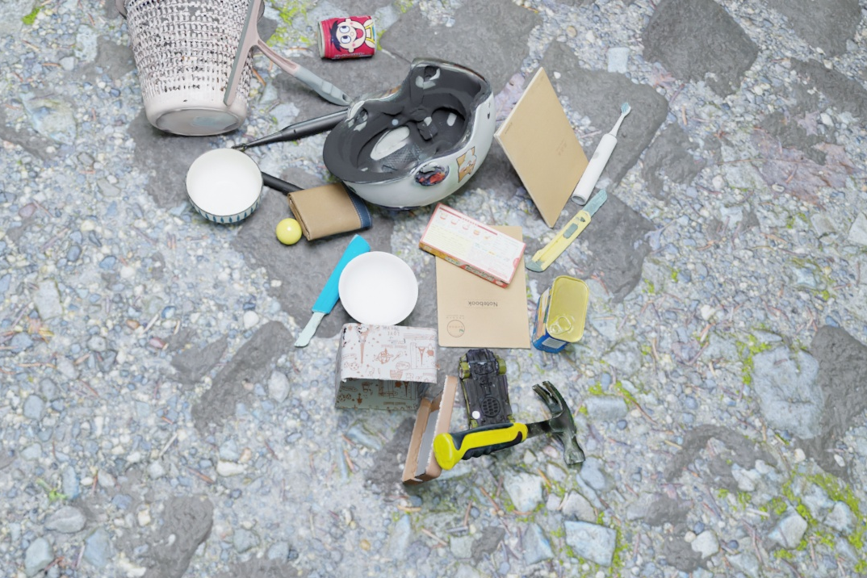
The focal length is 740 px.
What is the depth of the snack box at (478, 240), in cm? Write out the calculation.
Edges: (428, 222), (518, 265)
Physical span ≈ 16.0 cm
Span in the image = √((518 − 428)² + (265 − 222)²) = 100 px
Distance = focal length × physical span / span in the image = 740 × 16.0 / 100 = 118.4 cm
